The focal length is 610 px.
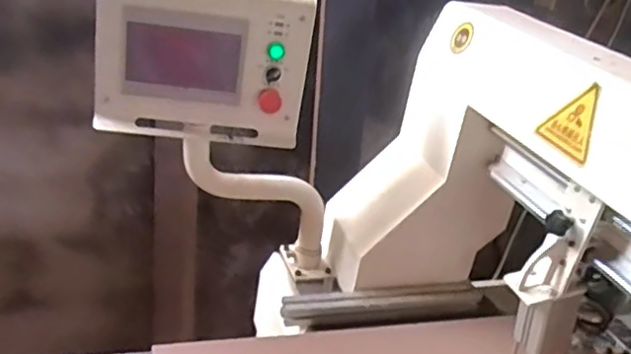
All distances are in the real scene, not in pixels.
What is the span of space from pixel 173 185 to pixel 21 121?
1.314 feet

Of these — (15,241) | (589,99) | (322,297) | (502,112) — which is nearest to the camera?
(589,99)

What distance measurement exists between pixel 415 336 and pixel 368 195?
0.950 ft

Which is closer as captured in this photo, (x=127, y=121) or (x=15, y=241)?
(x=127, y=121)

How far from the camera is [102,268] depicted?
1725 mm

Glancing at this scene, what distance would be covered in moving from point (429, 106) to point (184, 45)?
0.53m

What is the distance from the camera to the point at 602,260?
0.88 m

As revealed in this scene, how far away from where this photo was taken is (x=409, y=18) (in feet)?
5.22

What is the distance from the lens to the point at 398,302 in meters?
1.19

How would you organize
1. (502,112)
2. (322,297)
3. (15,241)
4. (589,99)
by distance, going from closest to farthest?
(589,99)
(502,112)
(322,297)
(15,241)

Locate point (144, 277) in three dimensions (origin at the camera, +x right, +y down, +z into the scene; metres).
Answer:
(-0.489, 0.288, 1.726)

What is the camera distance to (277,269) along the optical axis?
1300mm

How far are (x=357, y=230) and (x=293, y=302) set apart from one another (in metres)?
0.20

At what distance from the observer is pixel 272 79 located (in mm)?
1045

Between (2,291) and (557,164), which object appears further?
(2,291)

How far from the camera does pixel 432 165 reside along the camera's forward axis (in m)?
1.16

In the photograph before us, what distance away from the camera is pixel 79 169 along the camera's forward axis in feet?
5.20

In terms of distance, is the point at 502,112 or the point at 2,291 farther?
the point at 2,291

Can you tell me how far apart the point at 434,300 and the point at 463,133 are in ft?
1.11

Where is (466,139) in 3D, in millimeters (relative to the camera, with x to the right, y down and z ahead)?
(267, -66, 1101)

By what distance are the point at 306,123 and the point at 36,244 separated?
0.81 metres

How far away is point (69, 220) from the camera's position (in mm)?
1633

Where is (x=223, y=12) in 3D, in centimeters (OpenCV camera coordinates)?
(-15.3, -27.3, 101.6)
